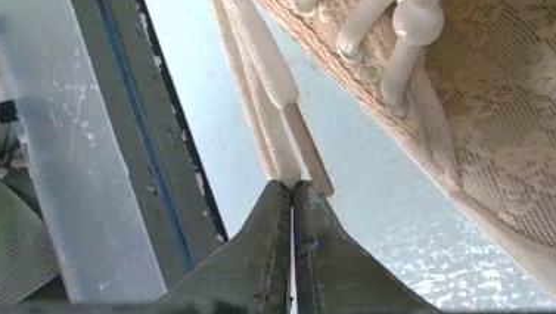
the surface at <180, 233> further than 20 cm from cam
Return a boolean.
True
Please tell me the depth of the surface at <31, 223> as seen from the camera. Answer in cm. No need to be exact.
~99 cm
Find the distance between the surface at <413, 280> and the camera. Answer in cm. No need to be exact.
~24 cm
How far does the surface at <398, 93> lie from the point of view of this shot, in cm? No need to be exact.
~13 cm
